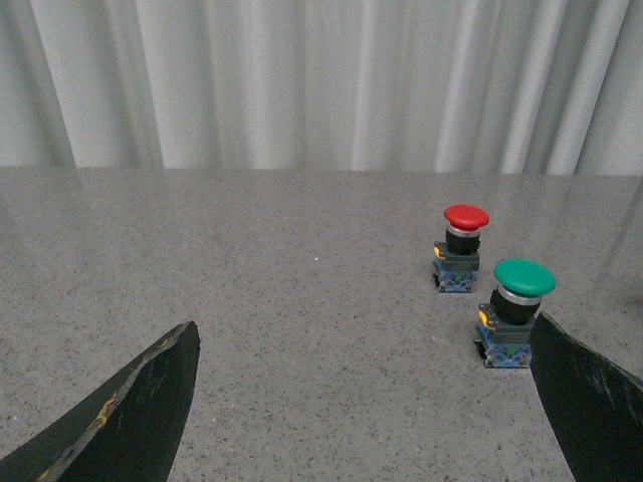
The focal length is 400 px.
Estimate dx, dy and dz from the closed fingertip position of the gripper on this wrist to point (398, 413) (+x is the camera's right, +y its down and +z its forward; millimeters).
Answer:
(41, 85, 155)

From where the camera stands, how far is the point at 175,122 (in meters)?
0.64

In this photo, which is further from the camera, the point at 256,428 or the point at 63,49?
the point at 63,49

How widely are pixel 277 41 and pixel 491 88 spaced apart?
0.34 metres

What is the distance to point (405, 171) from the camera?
689 mm

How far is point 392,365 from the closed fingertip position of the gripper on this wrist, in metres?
0.21

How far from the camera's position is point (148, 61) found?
1.928 ft

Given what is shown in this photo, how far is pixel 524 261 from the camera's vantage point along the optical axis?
10.79 inches

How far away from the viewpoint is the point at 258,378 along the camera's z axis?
0.28 meters

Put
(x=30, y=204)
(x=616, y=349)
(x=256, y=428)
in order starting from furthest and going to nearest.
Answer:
(x=30, y=204)
(x=616, y=349)
(x=256, y=428)

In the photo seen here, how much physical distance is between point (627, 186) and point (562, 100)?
169mm

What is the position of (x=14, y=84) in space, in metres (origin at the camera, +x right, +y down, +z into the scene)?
(-0.486, -0.257, 0.630)

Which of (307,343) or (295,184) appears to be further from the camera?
(295,184)

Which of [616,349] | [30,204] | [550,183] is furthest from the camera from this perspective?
[550,183]

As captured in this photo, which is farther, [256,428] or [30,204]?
[30,204]

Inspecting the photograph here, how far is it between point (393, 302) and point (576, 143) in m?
0.51

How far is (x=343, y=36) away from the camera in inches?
23.22

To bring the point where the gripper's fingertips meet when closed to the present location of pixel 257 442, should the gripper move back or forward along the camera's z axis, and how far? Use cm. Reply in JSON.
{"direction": "forward", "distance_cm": 13.6}

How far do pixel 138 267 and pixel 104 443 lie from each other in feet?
1.24

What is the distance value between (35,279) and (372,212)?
15.04 inches

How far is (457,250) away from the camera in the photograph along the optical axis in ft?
1.17

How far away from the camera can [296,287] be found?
0.38 meters

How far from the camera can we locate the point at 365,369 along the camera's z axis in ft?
0.95

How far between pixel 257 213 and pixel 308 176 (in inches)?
6.46

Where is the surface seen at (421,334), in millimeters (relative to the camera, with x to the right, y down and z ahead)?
(81, 71, 322)

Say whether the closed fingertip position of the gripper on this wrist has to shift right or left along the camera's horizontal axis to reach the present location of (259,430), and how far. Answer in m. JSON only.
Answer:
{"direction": "left", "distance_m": 0.047}

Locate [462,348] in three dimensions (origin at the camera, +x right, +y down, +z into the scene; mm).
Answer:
(109, 78, 308)
